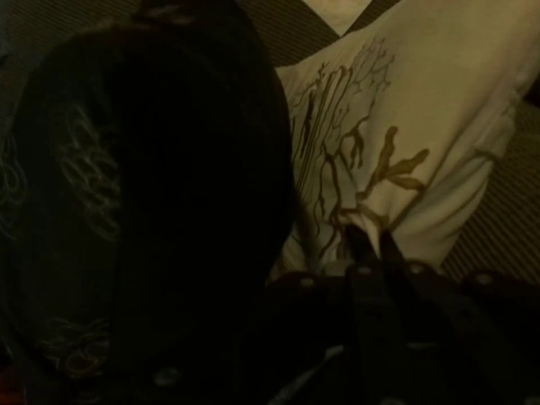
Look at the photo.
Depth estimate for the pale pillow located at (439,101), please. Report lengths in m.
It's about 0.138 m away.
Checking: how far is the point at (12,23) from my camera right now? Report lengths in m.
Close to 0.561 m.
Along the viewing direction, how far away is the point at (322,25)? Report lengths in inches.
About 19.6 in.
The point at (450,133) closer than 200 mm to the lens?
Yes
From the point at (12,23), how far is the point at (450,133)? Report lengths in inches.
24.3 in
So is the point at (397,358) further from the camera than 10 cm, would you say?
No
